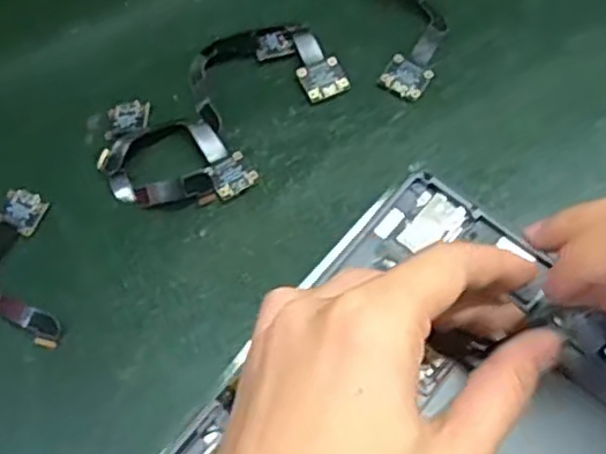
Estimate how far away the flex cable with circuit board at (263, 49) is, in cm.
36.0
